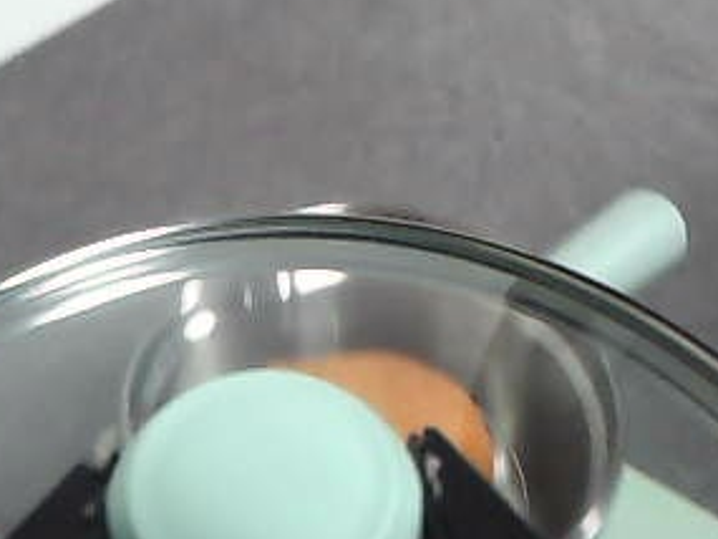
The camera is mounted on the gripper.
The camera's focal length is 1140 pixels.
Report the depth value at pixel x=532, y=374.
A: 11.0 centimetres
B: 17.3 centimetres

B

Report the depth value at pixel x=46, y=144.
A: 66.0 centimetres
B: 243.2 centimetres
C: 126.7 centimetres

A

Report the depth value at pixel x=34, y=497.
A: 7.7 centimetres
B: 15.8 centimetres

B

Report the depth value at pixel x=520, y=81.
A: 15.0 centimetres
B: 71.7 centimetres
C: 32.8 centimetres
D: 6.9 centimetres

B

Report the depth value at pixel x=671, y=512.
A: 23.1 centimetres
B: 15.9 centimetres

B

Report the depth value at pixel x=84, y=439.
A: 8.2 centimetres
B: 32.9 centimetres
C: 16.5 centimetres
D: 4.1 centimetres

C

